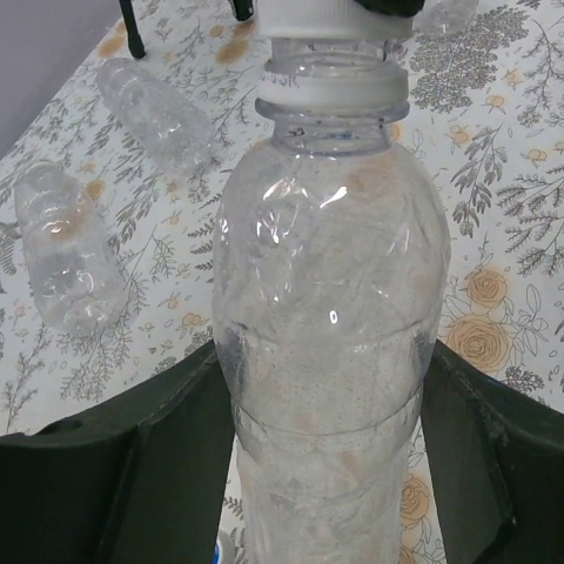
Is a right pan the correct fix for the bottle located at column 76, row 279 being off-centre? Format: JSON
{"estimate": "no"}

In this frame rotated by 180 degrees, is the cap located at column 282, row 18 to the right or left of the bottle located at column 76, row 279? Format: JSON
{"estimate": "left"}

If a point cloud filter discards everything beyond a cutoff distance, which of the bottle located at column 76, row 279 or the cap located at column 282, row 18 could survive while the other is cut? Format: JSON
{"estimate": "the cap"}

